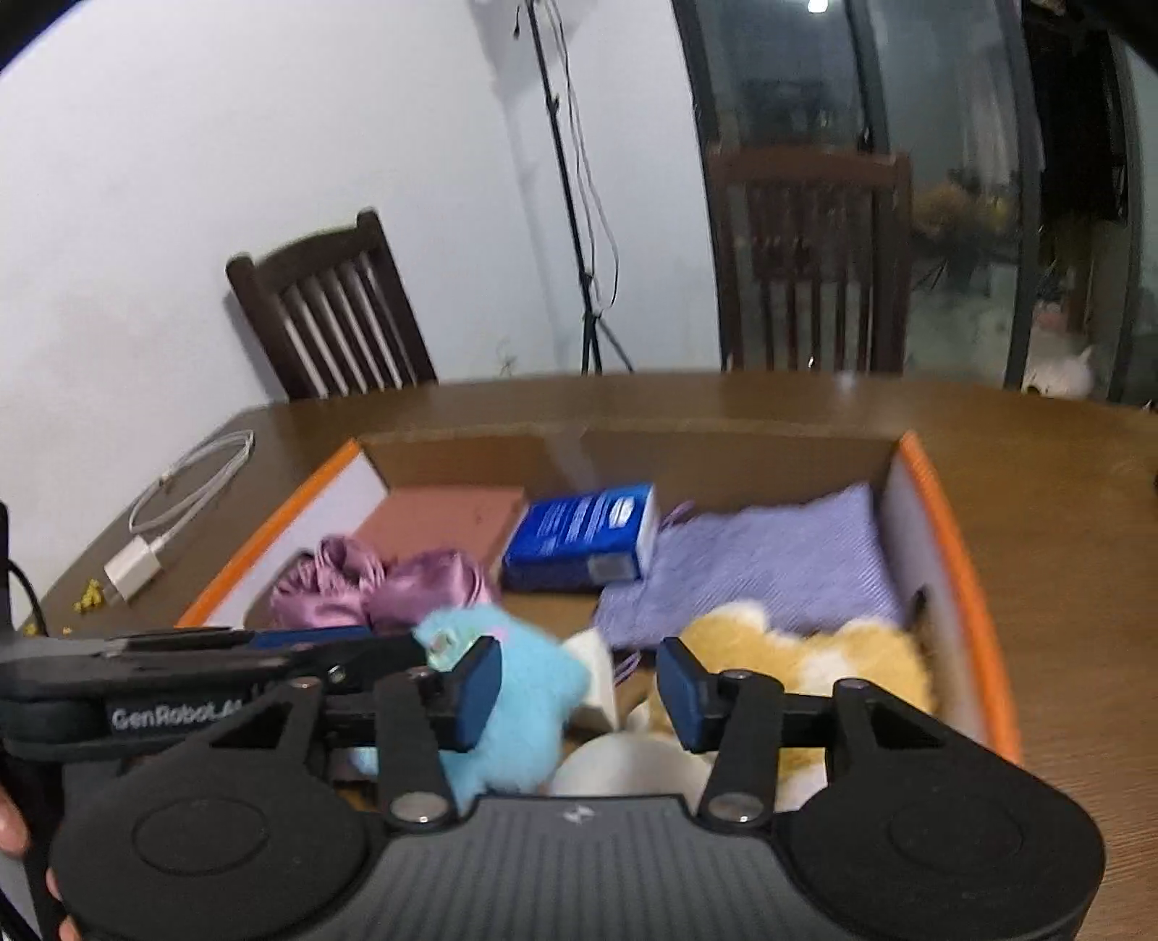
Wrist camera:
> Report the depth value at the light purple knit cloth located at column 810, row 563. Answer in mm. Digits only.
216
> Need the blue tissue pack located at column 588, row 541's length. Answer in mm. Digits only.
80
> What's the length of the vector from the blue tissue pack located at column 588, row 541 to the box located at column 717, row 465 in mm? Digits only.
78
